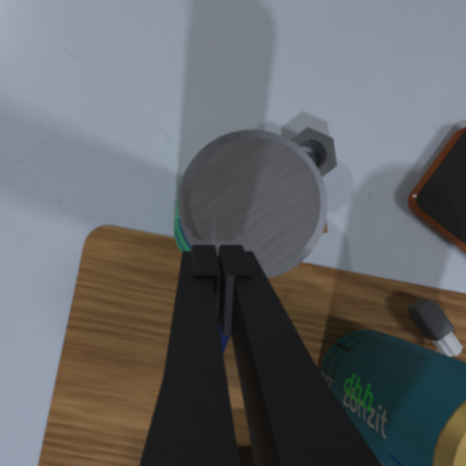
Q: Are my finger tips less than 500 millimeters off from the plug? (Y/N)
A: Y.
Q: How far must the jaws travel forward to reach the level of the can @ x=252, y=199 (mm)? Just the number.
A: 30
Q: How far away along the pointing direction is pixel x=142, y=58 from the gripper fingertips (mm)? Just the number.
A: 201
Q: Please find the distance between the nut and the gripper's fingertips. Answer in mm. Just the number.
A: 186
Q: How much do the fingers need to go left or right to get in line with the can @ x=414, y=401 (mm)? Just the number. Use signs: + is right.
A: 90
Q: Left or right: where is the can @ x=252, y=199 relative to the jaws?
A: right
